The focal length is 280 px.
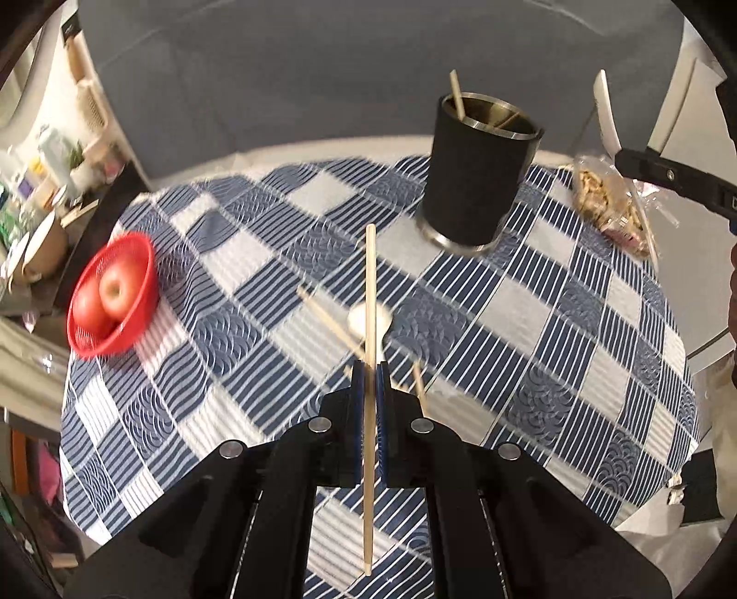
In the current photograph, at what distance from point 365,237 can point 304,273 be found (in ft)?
0.276

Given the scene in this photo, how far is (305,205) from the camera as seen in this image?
14.46 inches

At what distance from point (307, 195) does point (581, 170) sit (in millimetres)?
490

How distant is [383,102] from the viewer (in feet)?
1.266

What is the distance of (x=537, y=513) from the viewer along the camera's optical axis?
42 millimetres

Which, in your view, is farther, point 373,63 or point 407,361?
point 373,63

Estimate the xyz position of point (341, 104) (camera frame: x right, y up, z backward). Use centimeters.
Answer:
(-4.3, 32.2, -38.8)

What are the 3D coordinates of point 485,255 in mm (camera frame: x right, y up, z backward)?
(143, 54, -322)

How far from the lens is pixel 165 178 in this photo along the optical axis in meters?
0.455

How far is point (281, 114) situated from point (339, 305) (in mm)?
354

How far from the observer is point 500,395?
0.788ft

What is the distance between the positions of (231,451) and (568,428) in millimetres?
302

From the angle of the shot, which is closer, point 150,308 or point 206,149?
point 150,308

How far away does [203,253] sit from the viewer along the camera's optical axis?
1.076ft

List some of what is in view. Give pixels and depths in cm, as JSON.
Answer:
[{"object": "checked tablecloth", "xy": [553, 323], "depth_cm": 27.6}, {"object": "black utensil holder", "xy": [479, 175], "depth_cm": 23.0}, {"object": "wooden chopstick", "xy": [370, 323], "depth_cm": 13.3}]

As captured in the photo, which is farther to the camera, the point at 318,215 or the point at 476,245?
the point at 318,215

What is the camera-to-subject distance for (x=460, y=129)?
203mm

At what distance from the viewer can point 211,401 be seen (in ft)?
0.781
